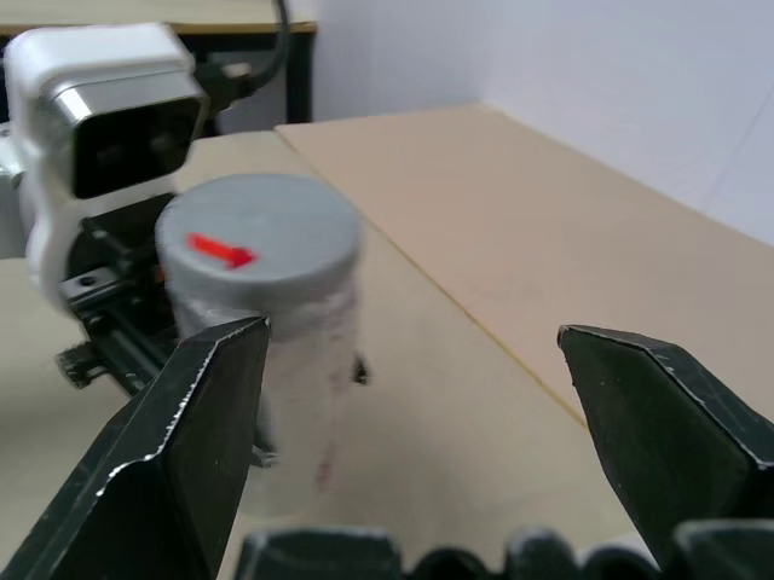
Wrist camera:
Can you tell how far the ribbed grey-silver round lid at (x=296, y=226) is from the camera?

4.9 in

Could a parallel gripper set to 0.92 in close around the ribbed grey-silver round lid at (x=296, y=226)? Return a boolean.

false

